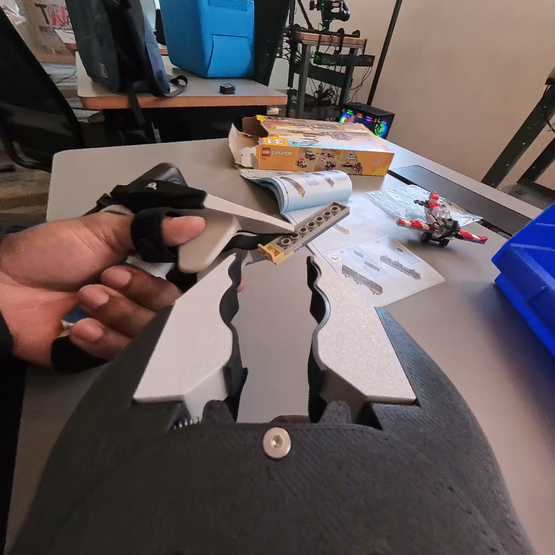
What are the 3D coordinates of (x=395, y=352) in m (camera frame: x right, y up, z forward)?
(0.038, -0.024, 0.076)

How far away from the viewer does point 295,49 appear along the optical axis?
2.300 m

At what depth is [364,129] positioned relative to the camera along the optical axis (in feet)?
1.796

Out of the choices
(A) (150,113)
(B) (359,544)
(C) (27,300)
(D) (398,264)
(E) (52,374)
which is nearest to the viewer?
(B) (359,544)

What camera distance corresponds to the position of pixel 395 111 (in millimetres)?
2624

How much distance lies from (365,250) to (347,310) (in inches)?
9.68

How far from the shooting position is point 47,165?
124.3 cm

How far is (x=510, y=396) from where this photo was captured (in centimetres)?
19.6

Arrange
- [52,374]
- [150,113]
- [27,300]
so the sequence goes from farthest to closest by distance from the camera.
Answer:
[150,113] → [52,374] → [27,300]

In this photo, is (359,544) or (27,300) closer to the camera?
(359,544)

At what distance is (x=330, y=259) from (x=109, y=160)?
0.437m

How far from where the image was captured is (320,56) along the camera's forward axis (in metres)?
2.188

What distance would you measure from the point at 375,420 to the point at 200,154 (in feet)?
1.798

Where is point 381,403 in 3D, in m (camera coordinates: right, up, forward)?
(0.028, -0.033, 0.063)

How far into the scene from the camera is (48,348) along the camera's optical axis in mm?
141

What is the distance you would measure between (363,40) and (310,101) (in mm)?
671

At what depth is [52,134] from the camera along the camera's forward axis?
1106 millimetres

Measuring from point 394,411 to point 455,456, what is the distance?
0.014 metres

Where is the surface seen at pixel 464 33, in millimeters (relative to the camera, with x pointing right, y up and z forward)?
(1543, 2003, 1978)

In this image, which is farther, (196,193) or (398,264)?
(398,264)

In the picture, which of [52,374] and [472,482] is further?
[52,374]

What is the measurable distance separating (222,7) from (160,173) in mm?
1294

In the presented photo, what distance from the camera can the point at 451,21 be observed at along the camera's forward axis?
202.4 cm
